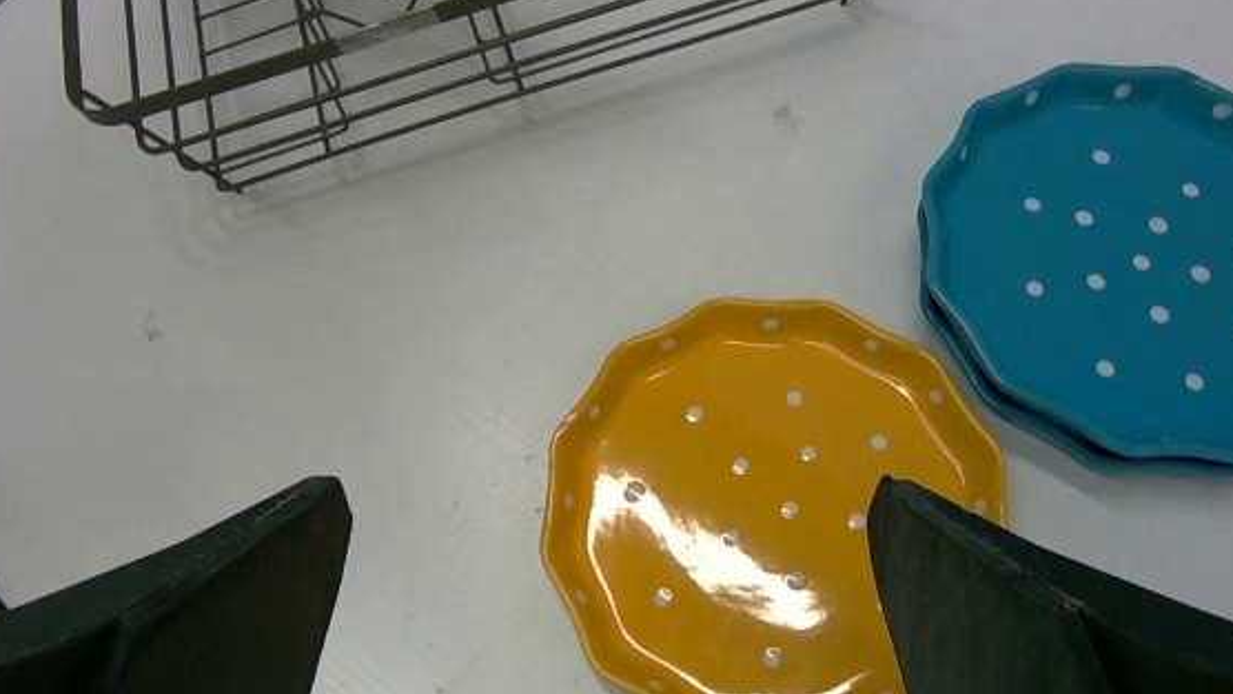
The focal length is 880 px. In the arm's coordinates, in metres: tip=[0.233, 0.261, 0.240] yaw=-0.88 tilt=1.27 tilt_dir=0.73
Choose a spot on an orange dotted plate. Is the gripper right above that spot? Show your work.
Orange dotted plate: pixel (777, 511)
Going straight down, the gripper lands at: (671, 646)
Gap right in the image ~ 0.047 m
Gap up in the image ~ 0.056 m
Image right, in the arm's axes = (cos(yaw), sin(yaw)) = (cos(-0.88), sin(-0.88)) = (0.637, -0.771)
Image up, in the arm's axes = (-sin(yaw), cos(yaw)) = (0.771, 0.637)
Move = gap right * image right + gap up * image up = 0.047 * (0.637, -0.771) + 0.056 * (0.771, 0.637) = (0.073, -0.001) m
Target = tip + move = (0.233, 0.261) + (0.073, -0.001) = (0.306, 0.260) m
Length of the move = sqrt(0.073**2 + (-0.001)**2) = 0.073 m
Lined up (within 0.02 m)? 0.073 >= 0.02, so no
